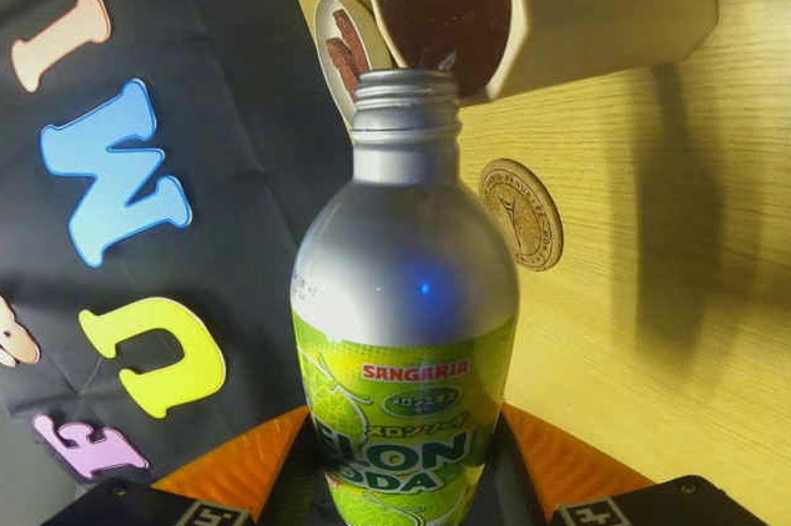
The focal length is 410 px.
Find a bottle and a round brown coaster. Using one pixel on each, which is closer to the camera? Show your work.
Bottle: at (404, 309), depth ~ 8.5 cm
Round brown coaster: at (520, 213), depth ~ 31.7 cm
Depths: 8.5 < 31.7
Answer: bottle
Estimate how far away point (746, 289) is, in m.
0.156
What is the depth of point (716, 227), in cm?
16.3
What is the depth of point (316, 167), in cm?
72.8
